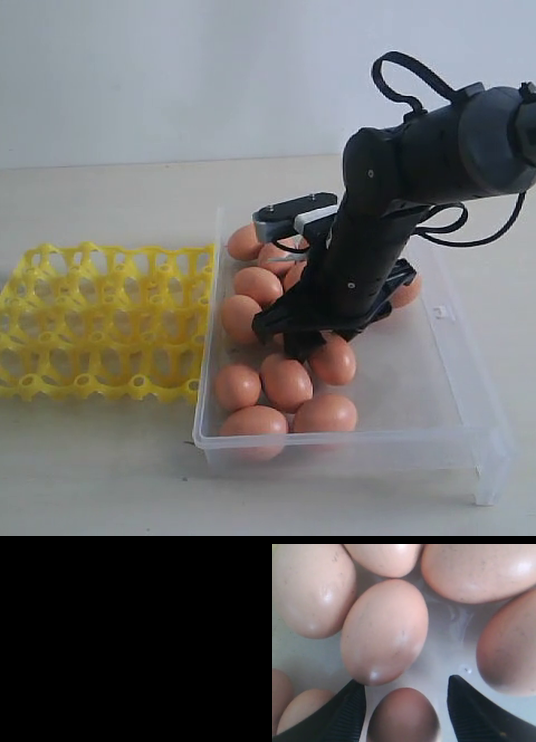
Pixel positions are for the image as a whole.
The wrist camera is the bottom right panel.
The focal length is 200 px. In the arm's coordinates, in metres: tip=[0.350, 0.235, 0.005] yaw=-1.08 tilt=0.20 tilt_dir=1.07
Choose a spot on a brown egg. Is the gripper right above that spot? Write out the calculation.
Brown egg: at (402, 718)
Where the gripper would land: (405, 691)
Error right in the picture ≈ 0.001 m
Error up in the picture ≈ 0.000 m
Picture right, in the arm's axes = (cos(yaw), sin(yaw)) = (cos(-1.08), sin(-1.08)) = (0.471, -0.882)
Picture up, in the arm's axes = (-sin(yaw), cos(yaw)) = (0.882, 0.471)
Move = error right × picture right + error up × picture up = 0.001 × (0.471, -0.882) + 0.000 × (0.882, 0.471) = (0.000, -0.001) m
New position = tip + move = (0.350, 0.235) + (0.000, -0.001) = (0.350, 0.234) m
Length of the move = √(0.000² + (-0.001)²) = 0.001 m
Lined up (within 0.02 m)? 0.001 < 0.02, so yes
